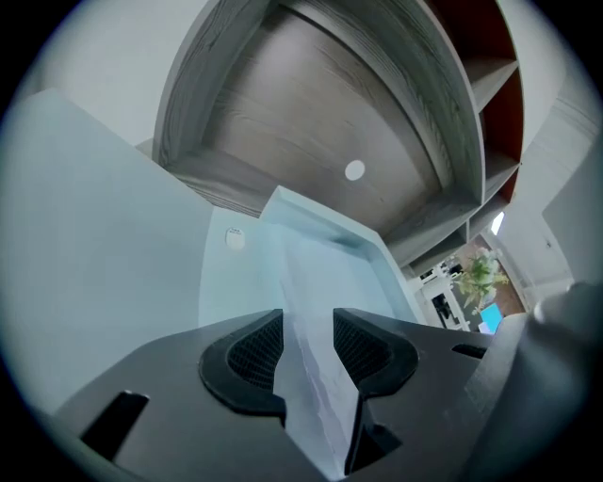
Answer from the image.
distance camera to pixel (x=193, y=200) - 11.8 cm.
deeper object, pixel (x=278, y=169) vs pixel (x=207, y=211) - Pixel (x=278, y=169).
pixel (x=368, y=184) depth from viewpoint - 32.4 cm.
viewer distance to pixel (x=288, y=281) - 14.1 cm.
pixel (x=414, y=181) to pixel (x=278, y=169) straight line - 36.1 cm.
viewer distance to pixel (x=298, y=185) - 30.4 cm.
pixel (x=414, y=181) depth value - 32.1 cm.
straight-line distance pixel (x=193, y=200) to pixel (x=298, y=185) - 22.6 cm.
